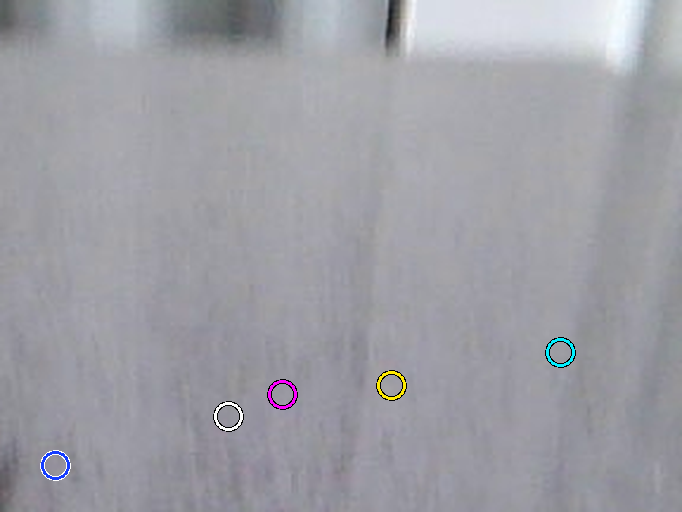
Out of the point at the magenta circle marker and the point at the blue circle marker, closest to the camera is the point at the blue circle marker.
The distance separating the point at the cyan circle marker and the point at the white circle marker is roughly 10.6 centimetres.
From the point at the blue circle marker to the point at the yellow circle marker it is 9.8 centimetres.
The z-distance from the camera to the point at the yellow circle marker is 32.0 centimetres.
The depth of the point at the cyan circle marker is 34.8 centimetres.
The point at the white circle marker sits 29.8 centimetres from the camera.
